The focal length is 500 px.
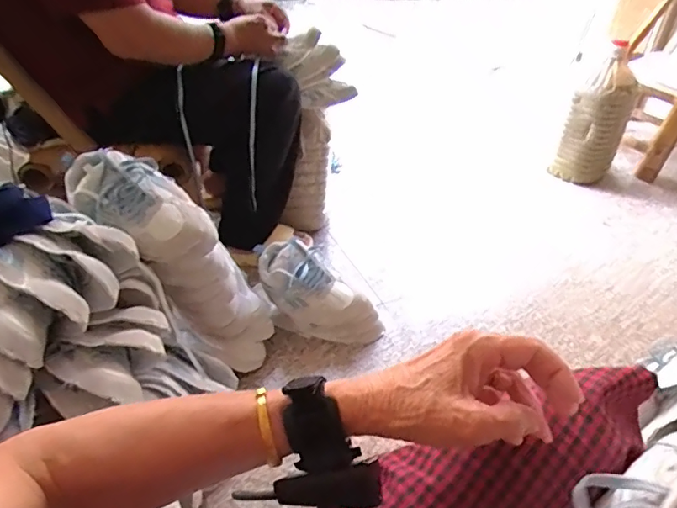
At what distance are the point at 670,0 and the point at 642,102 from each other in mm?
361

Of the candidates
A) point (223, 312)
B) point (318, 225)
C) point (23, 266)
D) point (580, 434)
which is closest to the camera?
point (580, 434)

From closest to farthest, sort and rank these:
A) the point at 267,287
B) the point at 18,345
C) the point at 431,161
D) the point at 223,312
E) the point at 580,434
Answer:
the point at 580,434 < the point at 18,345 < the point at 223,312 < the point at 267,287 < the point at 431,161

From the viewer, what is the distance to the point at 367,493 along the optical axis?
336mm

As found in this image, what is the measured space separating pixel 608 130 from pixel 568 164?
0.140 meters

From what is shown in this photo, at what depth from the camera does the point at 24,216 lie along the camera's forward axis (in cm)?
65.6

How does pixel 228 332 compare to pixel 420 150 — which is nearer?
pixel 228 332

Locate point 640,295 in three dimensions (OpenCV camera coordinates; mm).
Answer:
(713, 98, 1190)

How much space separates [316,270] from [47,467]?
2.437 ft

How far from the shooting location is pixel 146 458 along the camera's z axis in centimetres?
30.9

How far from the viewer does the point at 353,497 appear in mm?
336

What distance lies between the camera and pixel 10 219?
645mm

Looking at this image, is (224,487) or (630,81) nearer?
(224,487)

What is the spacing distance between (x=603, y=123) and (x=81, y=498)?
158.6 centimetres

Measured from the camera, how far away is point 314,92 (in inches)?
44.83

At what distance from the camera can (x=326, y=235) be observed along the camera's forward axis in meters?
1.351

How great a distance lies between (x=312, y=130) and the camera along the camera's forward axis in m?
1.173

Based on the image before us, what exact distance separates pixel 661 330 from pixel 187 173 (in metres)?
1.081

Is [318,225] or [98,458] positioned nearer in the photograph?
[98,458]

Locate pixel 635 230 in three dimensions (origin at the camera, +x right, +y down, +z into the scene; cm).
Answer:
(82.6, -6.7, 140.3)

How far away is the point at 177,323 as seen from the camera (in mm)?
974

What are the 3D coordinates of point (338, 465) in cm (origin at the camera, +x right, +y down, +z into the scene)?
(0.0, 14.3, 34.2)

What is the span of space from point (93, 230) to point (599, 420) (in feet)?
2.101
